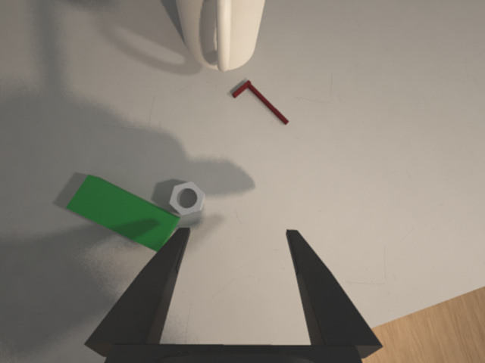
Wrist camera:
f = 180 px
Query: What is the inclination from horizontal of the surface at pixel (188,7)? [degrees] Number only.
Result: 90
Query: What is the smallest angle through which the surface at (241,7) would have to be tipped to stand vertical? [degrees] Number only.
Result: 0
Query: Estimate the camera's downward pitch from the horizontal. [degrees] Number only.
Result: 79
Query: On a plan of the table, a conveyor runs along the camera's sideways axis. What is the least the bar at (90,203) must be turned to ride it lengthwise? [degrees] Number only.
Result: 26
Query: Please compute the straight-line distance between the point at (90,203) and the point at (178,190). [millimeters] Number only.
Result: 68
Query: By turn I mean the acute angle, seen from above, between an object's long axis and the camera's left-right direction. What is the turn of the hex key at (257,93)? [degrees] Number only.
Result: 45
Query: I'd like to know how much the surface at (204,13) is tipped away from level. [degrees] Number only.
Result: 90
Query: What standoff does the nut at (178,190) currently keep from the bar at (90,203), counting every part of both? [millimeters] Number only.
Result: 4
